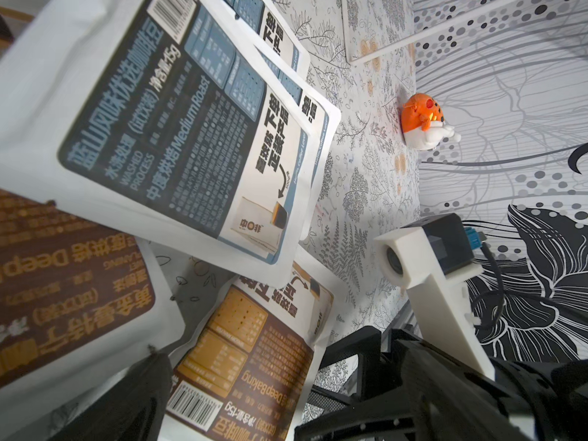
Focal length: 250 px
Q1. From this vantage point, how far off is the grey-blue pouch seen at <162, 144>? Answer in m. Answer in JSON.
A1. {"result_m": 0.082}

Q2. I'm trying to figure out how much farther back point <288, 293> is than point <68, 275>. Any idea? Answer in m. Answer in JSON.
A2. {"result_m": 0.075}

Q3. In this picture, how far from the camera is the brown pouch seen at <251, 363>? Answer in m. Answer in JSON.
A3. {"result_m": 0.119}

